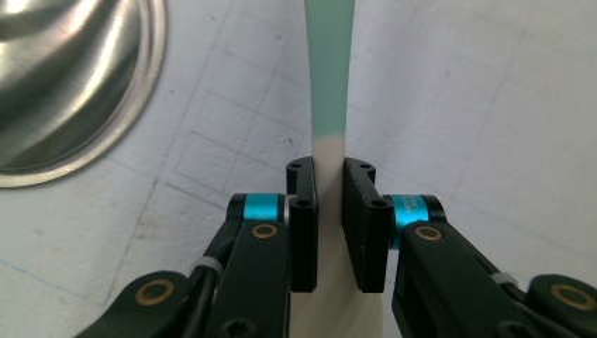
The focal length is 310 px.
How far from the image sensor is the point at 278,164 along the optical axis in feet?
0.451

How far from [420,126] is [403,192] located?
0.030 meters

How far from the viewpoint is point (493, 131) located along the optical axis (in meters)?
0.134

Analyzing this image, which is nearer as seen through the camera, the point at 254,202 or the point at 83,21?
the point at 254,202

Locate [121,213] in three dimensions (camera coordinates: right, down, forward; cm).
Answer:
(-8.2, 2.0, 14.0)

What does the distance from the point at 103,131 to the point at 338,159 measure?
0.109 m

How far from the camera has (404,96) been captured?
0.136 metres

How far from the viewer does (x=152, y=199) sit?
0.459 ft

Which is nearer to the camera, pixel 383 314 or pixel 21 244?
pixel 383 314

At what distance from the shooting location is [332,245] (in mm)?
103

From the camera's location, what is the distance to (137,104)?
0.140 meters

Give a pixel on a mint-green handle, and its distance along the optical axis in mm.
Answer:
[327,78], 95 mm

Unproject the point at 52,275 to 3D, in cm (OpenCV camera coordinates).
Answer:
(-11.4, 4.9, 14.1)

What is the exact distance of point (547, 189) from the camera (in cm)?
13.3

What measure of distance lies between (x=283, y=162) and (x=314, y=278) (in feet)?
0.221

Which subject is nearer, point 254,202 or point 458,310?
point 458,310

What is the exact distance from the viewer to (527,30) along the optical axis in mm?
134

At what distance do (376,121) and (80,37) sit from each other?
0.137 meters
